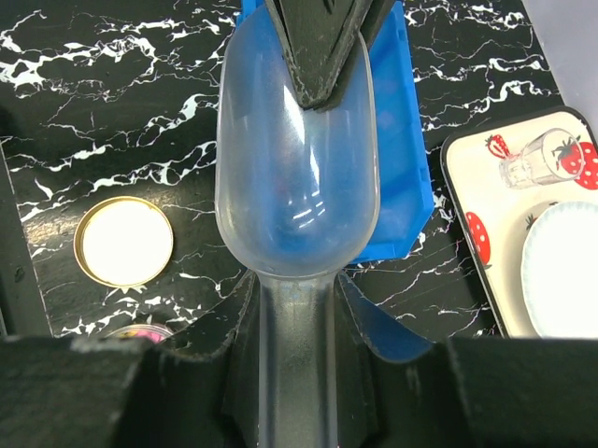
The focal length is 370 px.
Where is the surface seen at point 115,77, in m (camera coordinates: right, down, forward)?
(-0.193, -0.156, 0.373)

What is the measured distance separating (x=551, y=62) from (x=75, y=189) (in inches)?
25.89

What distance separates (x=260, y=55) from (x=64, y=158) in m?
0.31

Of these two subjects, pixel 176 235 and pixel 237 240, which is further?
pixel 176 235

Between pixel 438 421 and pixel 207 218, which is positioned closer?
pixel 438 421

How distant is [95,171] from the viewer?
1.158 ft

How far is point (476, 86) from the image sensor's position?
1.635ft

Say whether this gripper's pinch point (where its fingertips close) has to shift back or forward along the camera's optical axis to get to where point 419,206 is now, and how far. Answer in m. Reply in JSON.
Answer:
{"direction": "forward", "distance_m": 0.167}

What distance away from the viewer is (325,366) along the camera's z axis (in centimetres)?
12.0

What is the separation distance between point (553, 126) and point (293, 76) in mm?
533

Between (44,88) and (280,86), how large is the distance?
13.66 inches

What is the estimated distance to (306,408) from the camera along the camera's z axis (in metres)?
0.12

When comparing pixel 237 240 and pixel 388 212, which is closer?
pixel 237 240

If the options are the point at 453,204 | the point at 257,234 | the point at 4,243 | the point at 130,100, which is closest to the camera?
the point at 257,234

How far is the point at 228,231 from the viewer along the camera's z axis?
0.401 feet

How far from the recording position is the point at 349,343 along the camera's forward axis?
7.6 cm

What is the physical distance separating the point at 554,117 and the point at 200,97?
480 millimetres

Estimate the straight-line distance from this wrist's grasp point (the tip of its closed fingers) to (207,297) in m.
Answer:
0.23

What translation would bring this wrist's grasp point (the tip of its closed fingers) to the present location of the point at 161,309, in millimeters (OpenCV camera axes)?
(-133, 58, 198)

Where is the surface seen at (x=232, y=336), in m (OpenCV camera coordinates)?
(-0.016, 0.024, 0.081)

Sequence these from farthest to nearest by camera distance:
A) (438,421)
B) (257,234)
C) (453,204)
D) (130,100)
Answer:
(453,204) → (130,100) → (257,234) → (438,421)

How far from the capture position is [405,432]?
4.6 centimetres

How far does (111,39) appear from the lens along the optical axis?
0.38 meters

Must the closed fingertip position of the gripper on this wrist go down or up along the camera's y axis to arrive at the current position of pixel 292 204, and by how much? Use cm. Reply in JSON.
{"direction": "up", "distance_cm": 2.7}

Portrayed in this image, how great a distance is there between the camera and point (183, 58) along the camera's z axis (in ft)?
1.30

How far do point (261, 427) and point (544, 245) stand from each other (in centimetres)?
45.1

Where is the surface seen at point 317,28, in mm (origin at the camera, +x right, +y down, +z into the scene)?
(5, -68, 123)
